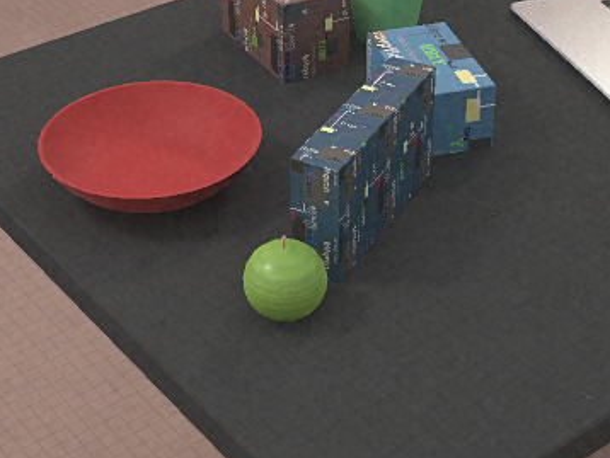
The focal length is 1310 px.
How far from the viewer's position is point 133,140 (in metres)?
1.135

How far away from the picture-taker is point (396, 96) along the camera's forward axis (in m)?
1.006

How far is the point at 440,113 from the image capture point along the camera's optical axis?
1.098 m

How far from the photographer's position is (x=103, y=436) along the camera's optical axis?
183.3cm

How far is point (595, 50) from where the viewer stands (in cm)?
124.9

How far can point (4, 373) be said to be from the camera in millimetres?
1941

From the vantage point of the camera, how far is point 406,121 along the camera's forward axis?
101.7 cm

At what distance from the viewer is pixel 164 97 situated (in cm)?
114.5

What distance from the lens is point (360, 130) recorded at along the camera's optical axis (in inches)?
38.02

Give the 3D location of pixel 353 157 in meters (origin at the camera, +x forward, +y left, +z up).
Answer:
(0.939, -0.035, 0.051)

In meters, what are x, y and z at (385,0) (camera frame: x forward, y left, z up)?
(1.245, -0.077, 0.218)
